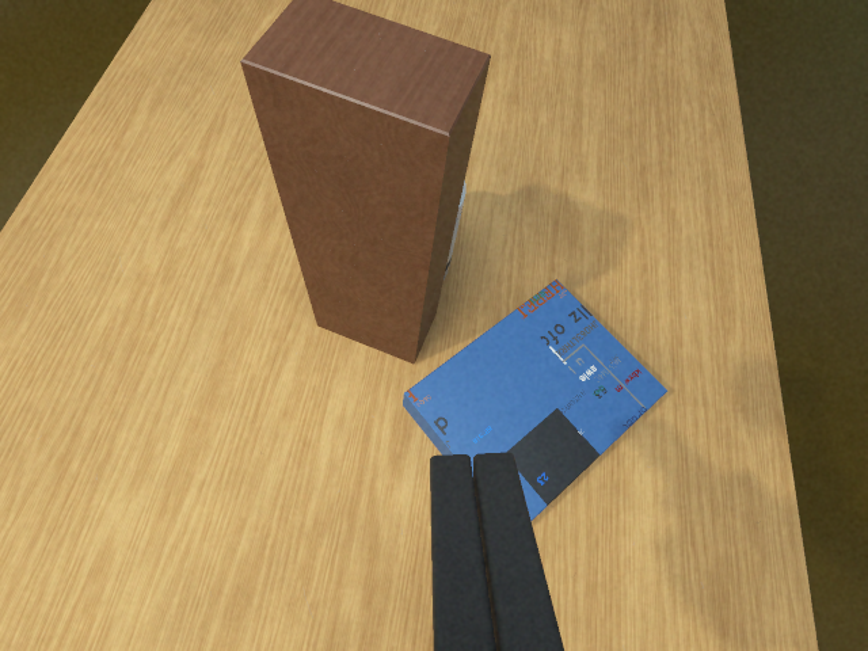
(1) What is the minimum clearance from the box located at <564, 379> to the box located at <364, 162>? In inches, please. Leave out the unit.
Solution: 0.8
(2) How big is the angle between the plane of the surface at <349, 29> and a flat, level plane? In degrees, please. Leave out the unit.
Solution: 0
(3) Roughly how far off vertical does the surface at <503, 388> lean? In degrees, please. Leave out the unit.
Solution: 90
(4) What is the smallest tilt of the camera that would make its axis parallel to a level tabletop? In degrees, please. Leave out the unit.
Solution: 65
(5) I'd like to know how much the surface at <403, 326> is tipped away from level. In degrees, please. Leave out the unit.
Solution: 90
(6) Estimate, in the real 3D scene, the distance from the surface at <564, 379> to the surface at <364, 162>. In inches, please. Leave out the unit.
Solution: 9.0
